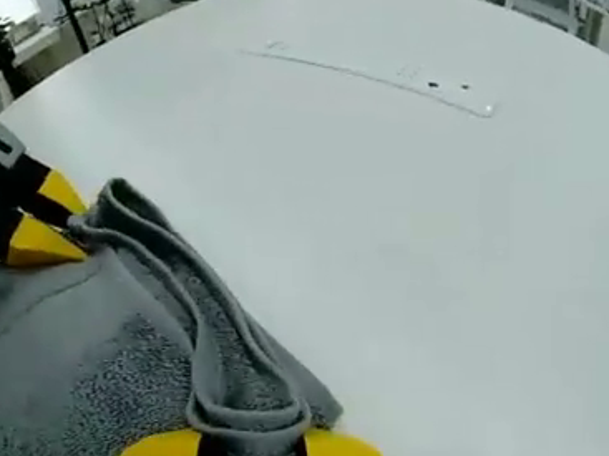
Operator: what is distance of the towel at pixel x=50, y=387 to the camera
Robot: 10.2 cm
Operator: What's the extra depth of point x=77, y=130 beyond point x=322, y=426?
Robot: 21.0 cm
Operator: how far between the towel at pixel x=50, y=387 and point x=50, y=354
Robot: 1.6 cm
Operator: Are the camera and point x=457, y=267 separated by more than 9 cm? Write 1 for yes and 0 for no.
Robot: 1
